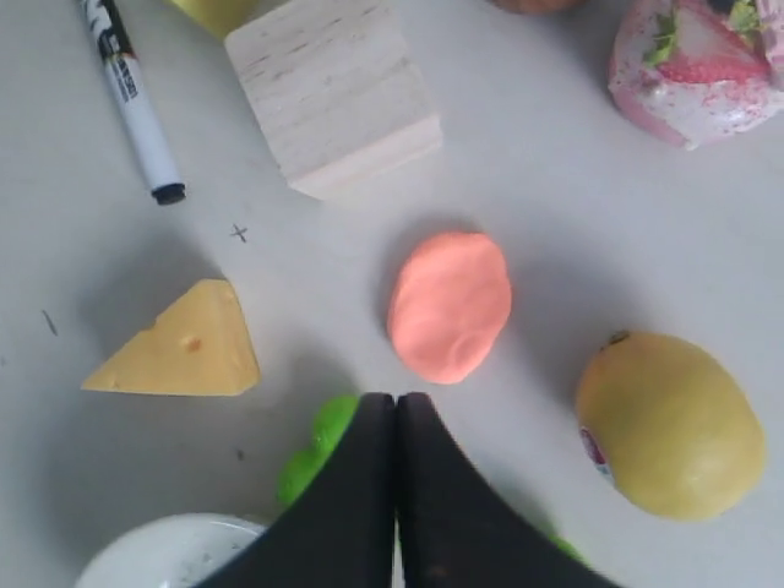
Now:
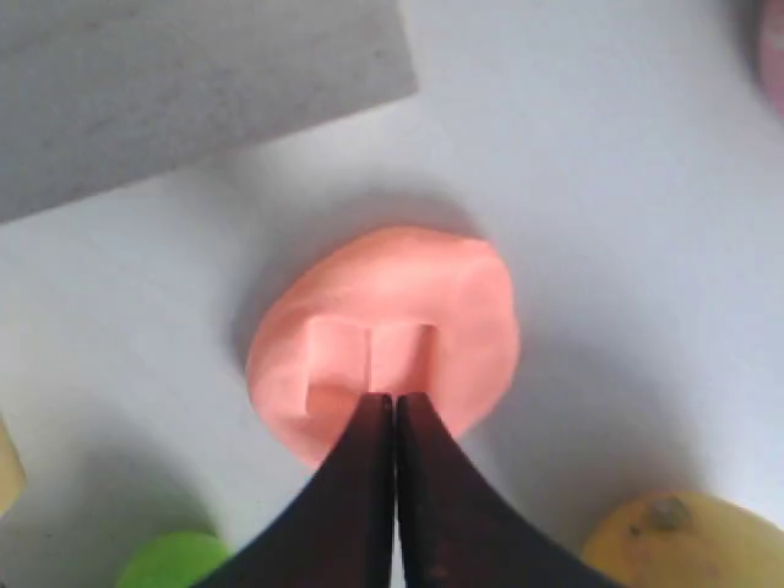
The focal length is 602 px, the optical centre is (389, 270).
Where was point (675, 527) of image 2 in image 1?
[621, 339]
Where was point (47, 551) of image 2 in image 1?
[270, 424]
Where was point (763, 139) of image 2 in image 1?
[640, 137]
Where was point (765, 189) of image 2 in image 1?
[648, 163]
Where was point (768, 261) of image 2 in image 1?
[662, 202]
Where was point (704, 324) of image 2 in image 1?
[634, 243]
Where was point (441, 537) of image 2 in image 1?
on the gripper
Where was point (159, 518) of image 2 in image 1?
[334, 396]
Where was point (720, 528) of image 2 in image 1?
[645, 335]
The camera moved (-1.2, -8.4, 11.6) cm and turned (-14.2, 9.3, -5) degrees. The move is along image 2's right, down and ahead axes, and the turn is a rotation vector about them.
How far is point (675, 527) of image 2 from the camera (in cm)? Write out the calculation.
Same point in image 1: (621, 339)
Lens distortion: small
With the camera's turn undone = (621, 339) rotated by (14.2, -9.3, 5) degrees = (514, 204)
Shift in y = 204 − 527 = -323 px
Pixels from centre = 204 − 270 = -66 px
Depth = (focal length × move down − pixels from centre × move ahead) ÷ shift = (602 × (-8.4) − (-66) × 11.6) ÷ (-323) = (-5056.8 − (-765.6)) ÷ (-323) = -4291.2 ÷ (-323) = 13.3 cm
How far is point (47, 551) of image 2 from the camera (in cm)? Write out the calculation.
Same point in image 1: (270, 424)
Lens distortion: small
With the camera's turn undone = (270, 424) rotated by (14.2, -9.3, 5) degrees = (162, 260)
Shift in y = 260 − 551 = -291 px
Pixels from centre = 260 − 270 = -10 px
Depth = (focal length × move down − pixels from centre × move ahead) ÷ shift = (602 × (-8.4) − (-10) × 11.6) ÷ (-291) = (-5056.8 − (-116)) ÷ (-291) = -4940.8 ÷ (-291) = 17.0 cm
